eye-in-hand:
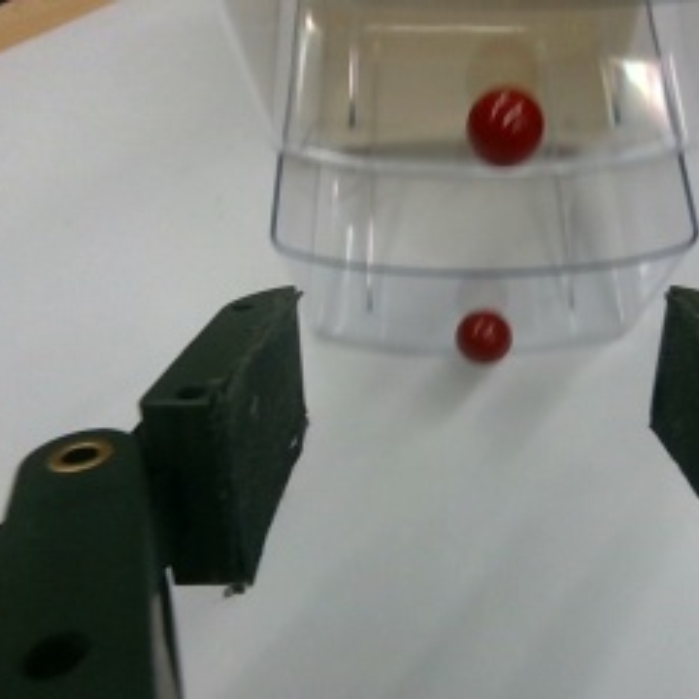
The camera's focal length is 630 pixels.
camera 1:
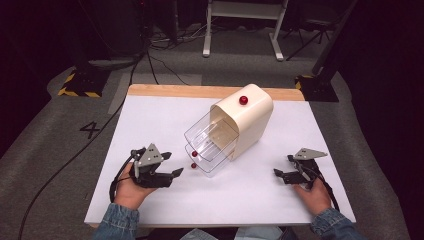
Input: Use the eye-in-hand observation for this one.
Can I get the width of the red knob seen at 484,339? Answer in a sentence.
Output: That'd be about 0.017m.
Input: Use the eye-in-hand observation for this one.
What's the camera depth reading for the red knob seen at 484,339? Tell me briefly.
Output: 0.190m.
